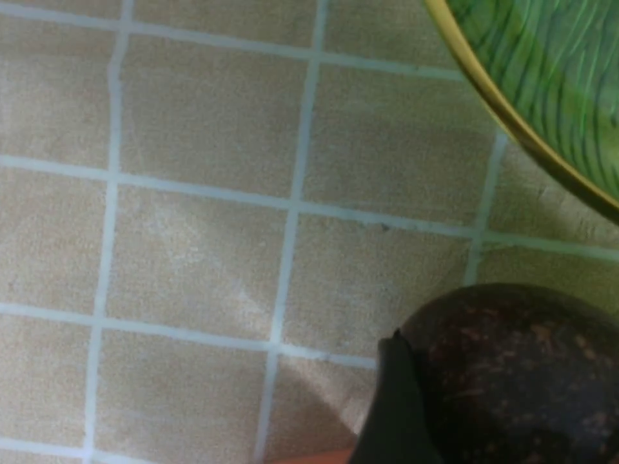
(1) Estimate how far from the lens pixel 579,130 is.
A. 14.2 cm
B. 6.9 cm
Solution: A
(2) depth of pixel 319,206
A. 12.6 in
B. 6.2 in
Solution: B
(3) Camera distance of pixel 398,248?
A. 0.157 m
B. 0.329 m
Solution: A
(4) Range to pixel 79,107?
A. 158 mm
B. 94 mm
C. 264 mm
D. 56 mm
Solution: A
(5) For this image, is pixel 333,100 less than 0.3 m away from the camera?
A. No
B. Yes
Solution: B
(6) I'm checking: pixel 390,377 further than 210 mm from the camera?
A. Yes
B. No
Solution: B
